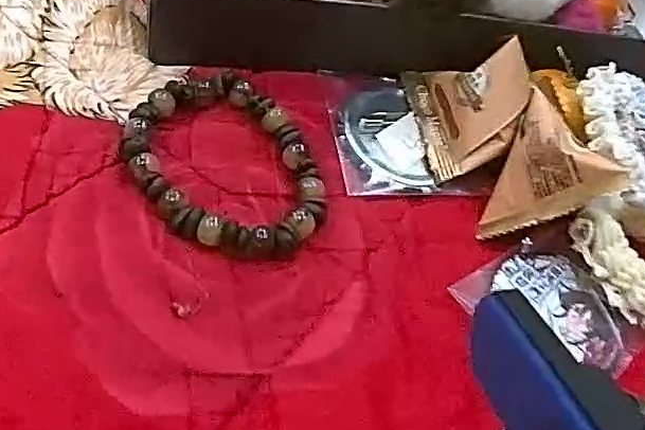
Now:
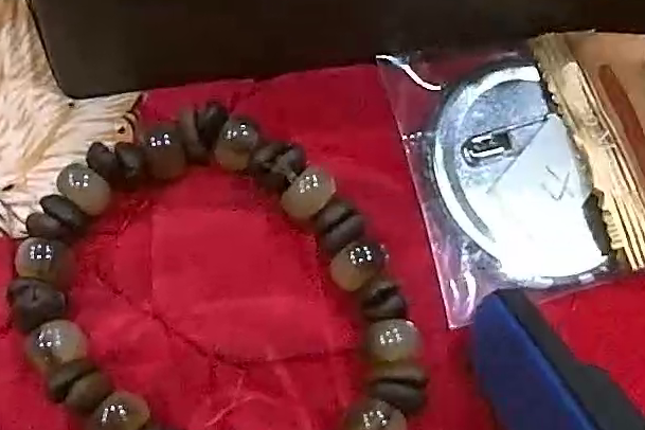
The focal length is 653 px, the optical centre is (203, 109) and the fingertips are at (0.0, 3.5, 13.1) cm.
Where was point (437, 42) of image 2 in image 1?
[354, 63]
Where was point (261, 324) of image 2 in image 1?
[245, 176]
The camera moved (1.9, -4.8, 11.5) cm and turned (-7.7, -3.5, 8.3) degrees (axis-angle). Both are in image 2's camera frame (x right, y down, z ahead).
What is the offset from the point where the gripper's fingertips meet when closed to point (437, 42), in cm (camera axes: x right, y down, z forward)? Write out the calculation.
In image 1: (354, 63)
Lens distortion: small
With the camera's turn undone = (354, 63) rotated by (7.7, 3.5, -8.3) degrees = (385, -53)
Shift in y = -53 − 42 = -95 px
Pixels from centre = -53 − 109 = -162 px
Depth = (focal length × move down − pixels from centre × move ahead) ÷ shift = (653 × (-4.8) − (-162) × 11.5) ÷ (-95) = (-3134.4 − (-1863)) ÷ (-95) = -1271.4 ÷ (-95) = 13.4 cm
Right of the camera ≈ 5.1 cm
Down from the camera ≈ -1.4 cm
Offset = (right, down, depth) − fingertips = (5.1, -1.4, 13.4) − (0.0, 3.5, 13.1) = (5.1, -4.9, 0.3) cm
Between the fingers? no
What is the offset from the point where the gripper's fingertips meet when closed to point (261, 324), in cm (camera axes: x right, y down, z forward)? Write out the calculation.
In image 1: (245, 176)
Lens distortion: small
With the camera's turn undone = (245, 176) rotated by (7.7, 3.5, -8.3) degrees = (288, 79)
Shift in y = 79 − 324 = -245 px
Pixels from centre = 79 − 109 = -30 px
Depth = (focal length × move down − pixels from centre × move ahead) ÷ shift = (653 × (-4.8) − (-30) × 11.5) ÷ (-245) = (-3134.4 − (-345)) ÷ (-245) = -2789.4 ÷ (-245) = 11.4 cm
Right of the camera ≈ 1.1 cm
Down from the camera ≈ 3.9 cm
Offset = (right, down, depth) − fingertips = (1.1, 3.9, 11.4) − (0.0, 3.5, 13.1) = (1.1, 0.4, -1.7) cm
Between the fingers? yes
